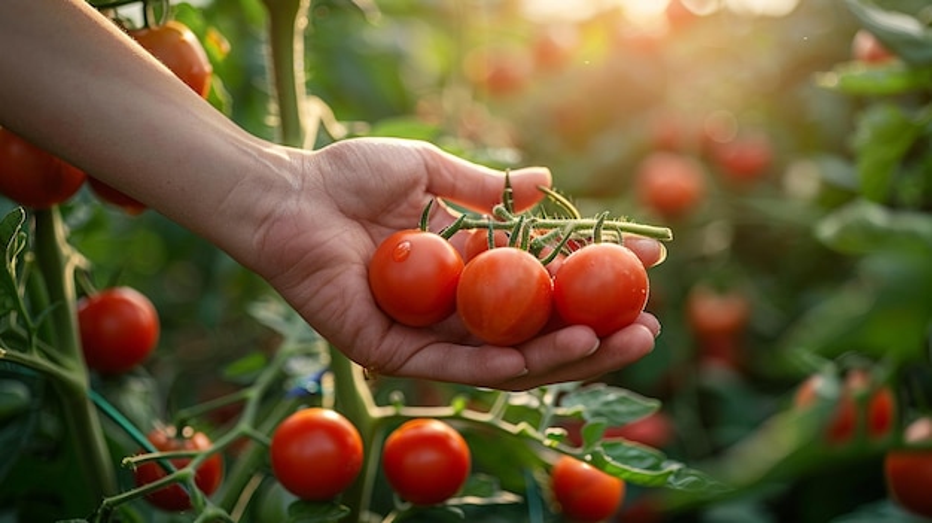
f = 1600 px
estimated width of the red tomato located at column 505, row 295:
41 millimetres
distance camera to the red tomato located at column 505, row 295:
654 millimetres
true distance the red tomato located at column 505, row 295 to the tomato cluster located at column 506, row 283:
5 millimetres
